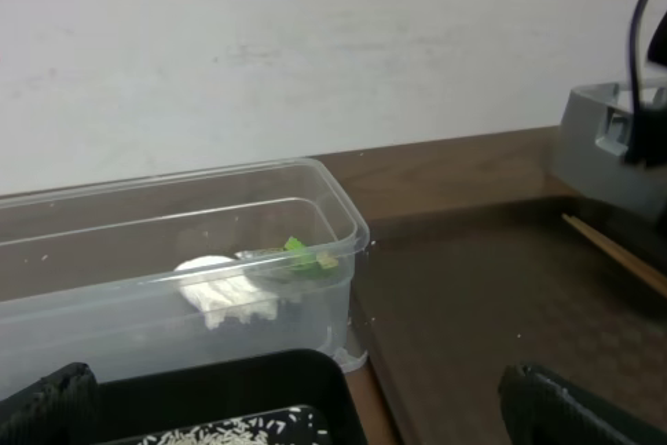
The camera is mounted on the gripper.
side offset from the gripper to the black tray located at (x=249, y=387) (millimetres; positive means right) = -28
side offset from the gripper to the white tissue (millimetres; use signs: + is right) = -39
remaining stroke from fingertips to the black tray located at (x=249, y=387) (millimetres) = 128
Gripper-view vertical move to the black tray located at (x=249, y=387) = down
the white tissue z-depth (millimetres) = 259
